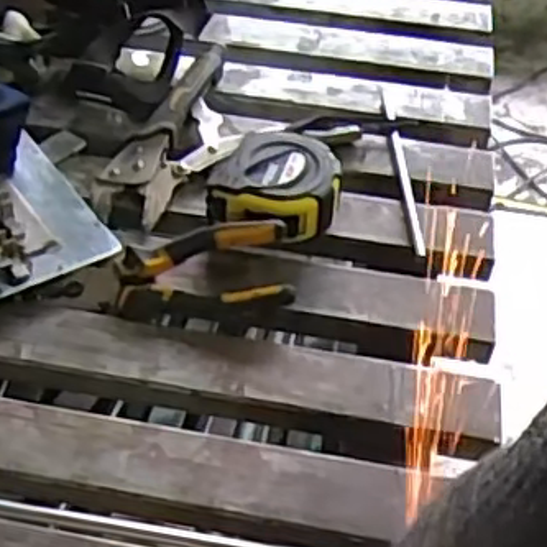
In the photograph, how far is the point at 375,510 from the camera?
0.521 meters

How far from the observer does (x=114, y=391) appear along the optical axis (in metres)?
0.578

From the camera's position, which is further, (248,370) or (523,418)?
(523,418)

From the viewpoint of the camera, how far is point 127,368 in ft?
1.888

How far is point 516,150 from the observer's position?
210.6cm

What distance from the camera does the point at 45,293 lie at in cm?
60.5

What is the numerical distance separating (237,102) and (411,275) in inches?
8.98

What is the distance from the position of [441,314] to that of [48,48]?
37.6cm

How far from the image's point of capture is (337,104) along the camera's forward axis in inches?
30.63

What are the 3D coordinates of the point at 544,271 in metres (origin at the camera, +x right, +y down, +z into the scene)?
(0.535, -0.004, 1.824)

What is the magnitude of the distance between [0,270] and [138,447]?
0.154 metres

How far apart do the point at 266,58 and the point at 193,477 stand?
0.420 m

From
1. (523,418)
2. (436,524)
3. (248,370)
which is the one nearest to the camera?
(436,524)

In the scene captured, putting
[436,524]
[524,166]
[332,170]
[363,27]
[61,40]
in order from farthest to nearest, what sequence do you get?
[524,166], [363,27], [61,40], [332,170], [436,524]

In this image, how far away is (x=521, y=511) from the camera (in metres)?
0.312

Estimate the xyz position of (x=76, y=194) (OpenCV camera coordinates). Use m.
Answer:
(-0.144, -0.058, 0.664)

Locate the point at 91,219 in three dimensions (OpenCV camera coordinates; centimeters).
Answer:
(-13.0, -3.9, 64.7)

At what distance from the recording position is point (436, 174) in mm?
722

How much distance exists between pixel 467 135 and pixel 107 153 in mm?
295

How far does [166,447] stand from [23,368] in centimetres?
11.2

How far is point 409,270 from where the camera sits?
648 millimetres

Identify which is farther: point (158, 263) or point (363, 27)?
point (363, 27)
